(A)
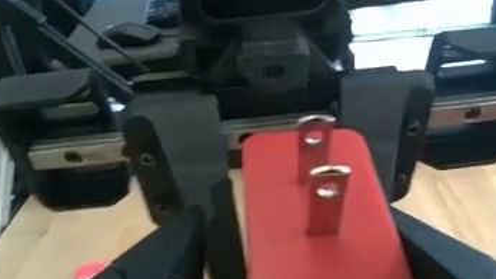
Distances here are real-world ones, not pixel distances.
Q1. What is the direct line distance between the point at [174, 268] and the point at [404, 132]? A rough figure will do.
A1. 10 cm

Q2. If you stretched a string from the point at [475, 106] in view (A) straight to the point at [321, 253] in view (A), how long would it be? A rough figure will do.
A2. 11 cm

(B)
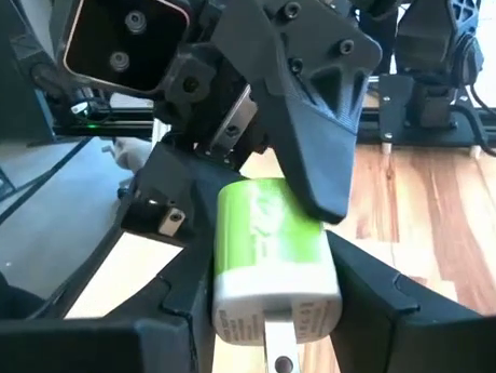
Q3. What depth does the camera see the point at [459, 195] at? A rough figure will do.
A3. 37 cm

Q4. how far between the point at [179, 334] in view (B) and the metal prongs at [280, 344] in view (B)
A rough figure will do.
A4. 3 cm

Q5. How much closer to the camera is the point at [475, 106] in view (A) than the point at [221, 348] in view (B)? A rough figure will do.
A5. 12 cm

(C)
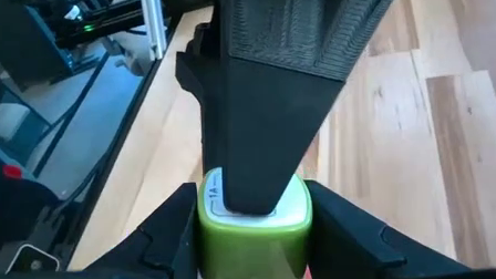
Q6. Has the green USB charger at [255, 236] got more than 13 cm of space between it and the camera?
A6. no

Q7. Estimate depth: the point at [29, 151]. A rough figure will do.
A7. 205 cm

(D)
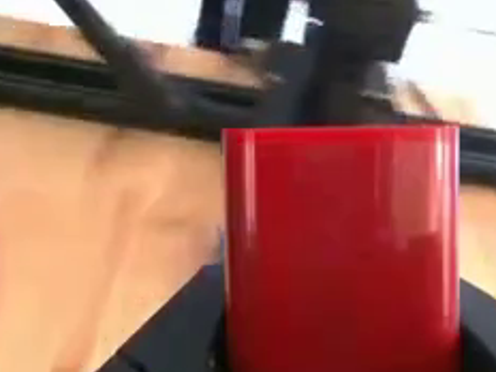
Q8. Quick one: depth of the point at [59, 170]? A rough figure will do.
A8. 50 cm

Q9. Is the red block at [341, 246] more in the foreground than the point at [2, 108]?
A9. yes

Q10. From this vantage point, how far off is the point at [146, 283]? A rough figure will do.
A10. 41 cm

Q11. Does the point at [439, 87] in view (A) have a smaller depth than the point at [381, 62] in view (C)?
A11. yes

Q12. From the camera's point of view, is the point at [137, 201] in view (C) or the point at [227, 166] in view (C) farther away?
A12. the point at [137, 201] in view (C)

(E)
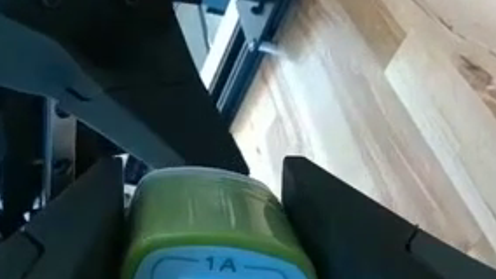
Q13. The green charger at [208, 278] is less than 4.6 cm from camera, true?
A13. no

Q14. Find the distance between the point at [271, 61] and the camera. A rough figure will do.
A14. 60 cm

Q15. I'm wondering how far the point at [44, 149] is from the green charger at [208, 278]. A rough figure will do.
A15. 12 cm

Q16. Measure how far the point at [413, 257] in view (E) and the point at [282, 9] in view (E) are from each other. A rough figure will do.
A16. 53 cm

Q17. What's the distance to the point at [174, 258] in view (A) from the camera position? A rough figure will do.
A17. 8 cm

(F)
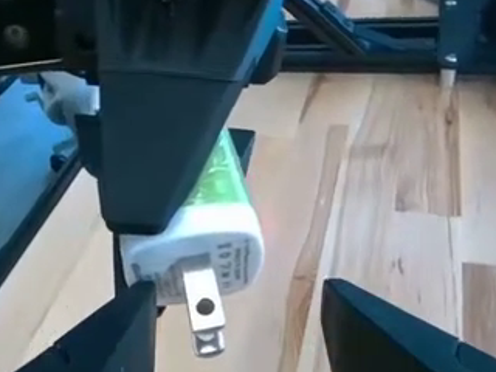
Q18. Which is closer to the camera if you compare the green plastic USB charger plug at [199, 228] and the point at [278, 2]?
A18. the green plastic USB charger plug at [199, 228]

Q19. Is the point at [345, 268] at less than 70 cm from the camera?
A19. yes

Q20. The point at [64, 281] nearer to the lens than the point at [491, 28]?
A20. yes

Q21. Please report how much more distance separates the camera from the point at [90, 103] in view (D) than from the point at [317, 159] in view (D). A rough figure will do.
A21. 48 cm

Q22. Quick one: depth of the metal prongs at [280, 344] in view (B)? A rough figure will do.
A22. 7 cm

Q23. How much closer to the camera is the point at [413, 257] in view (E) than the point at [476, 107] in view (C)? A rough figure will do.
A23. 21 cm

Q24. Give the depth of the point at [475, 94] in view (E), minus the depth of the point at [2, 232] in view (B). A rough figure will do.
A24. -126 cm

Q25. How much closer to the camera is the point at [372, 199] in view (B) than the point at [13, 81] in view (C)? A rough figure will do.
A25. 228 cm

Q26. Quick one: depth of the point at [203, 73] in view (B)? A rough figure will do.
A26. 15 cm

